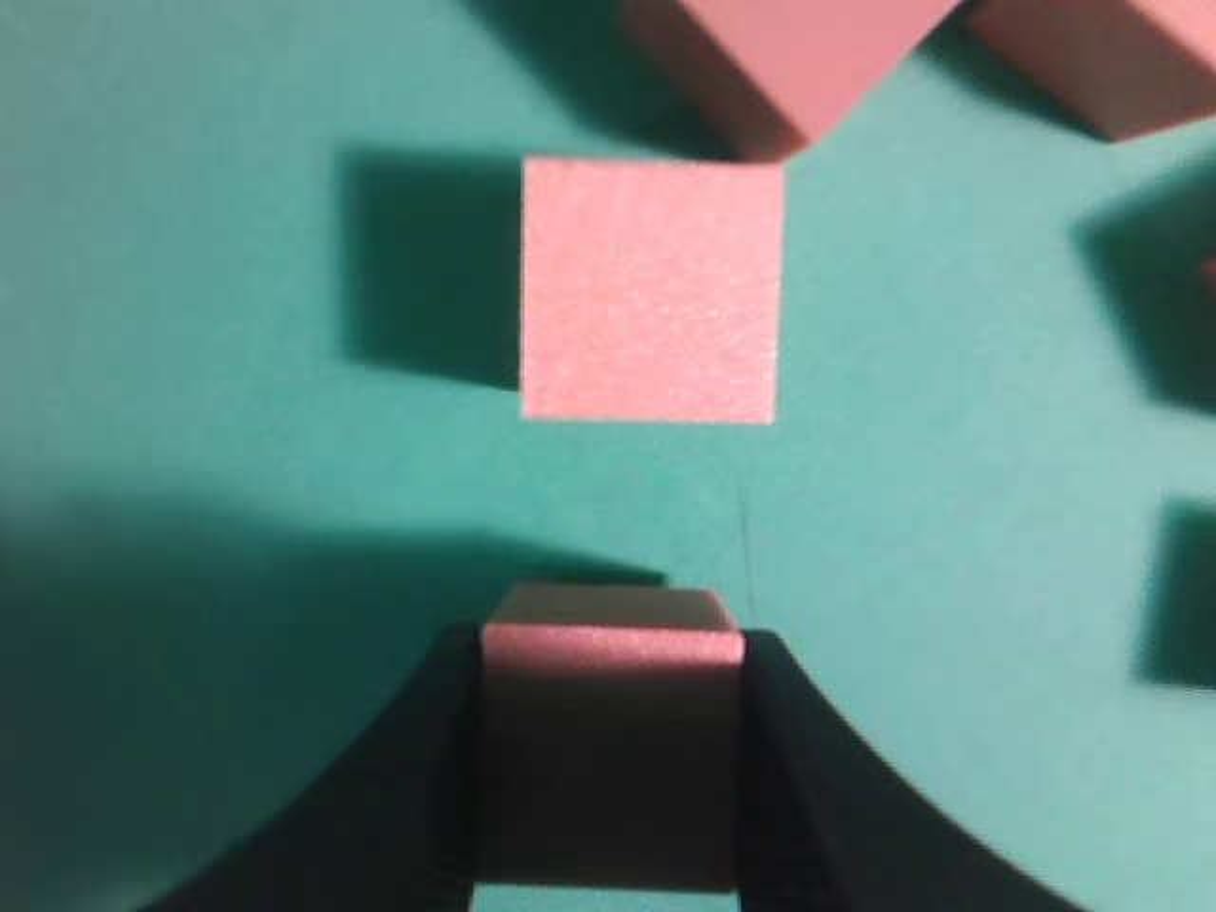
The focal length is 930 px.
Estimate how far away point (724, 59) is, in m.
0.11
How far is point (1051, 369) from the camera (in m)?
0.14
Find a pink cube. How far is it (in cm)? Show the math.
Pixel: (652, 257)
Opposite edges: (648, 421), (654, 162)
Size in the image = √((654 − 648)² + (421 − 162)²) = 259 px
Real size ≈ 2.9 cm
Depth = focal length × real size ÷ size in the image = 930 × 2.9 ÷ 259 = 10.4 cm
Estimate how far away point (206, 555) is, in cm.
13.5
